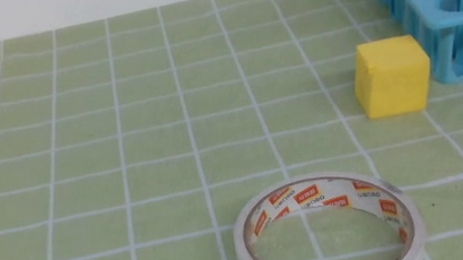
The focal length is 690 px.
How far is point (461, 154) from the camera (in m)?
0.416
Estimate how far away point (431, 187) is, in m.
0.398
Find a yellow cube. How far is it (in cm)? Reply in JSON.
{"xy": [393, 65], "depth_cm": 43.8}
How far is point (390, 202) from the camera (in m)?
0.374
